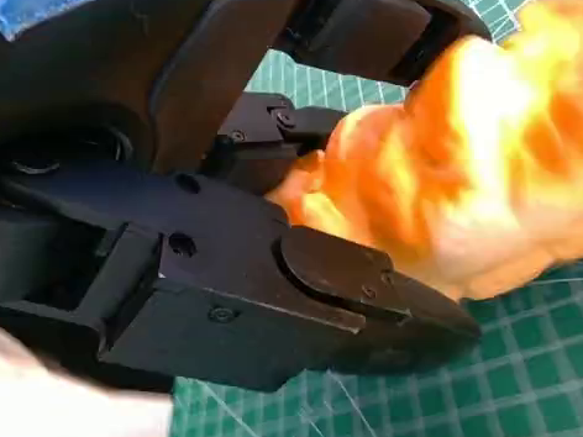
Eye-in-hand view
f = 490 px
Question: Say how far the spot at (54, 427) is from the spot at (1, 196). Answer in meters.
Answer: Approximately 0.41 meters.

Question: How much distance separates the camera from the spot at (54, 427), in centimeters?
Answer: 39 centimeters, roughly.

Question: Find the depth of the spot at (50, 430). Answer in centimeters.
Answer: I'd say 39 centimeters.

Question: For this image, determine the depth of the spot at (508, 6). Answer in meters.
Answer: The depth is 0.19 meters.

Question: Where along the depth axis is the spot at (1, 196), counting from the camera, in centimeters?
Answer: That's 6 centimeters.

